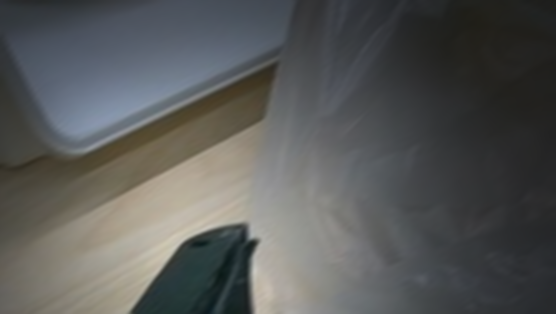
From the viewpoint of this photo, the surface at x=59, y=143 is 0.234 m away.
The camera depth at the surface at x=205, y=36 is 0.334 m.
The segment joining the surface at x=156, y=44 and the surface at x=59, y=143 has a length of 0.108 m.
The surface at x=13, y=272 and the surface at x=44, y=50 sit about 0.131 m from each other.
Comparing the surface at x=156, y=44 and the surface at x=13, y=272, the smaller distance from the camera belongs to the surface at x=13, y=272.
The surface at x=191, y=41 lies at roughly 0.330 m from the camera.
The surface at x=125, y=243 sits 0.237 m from the camera.
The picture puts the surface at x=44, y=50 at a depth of 0.322 m.
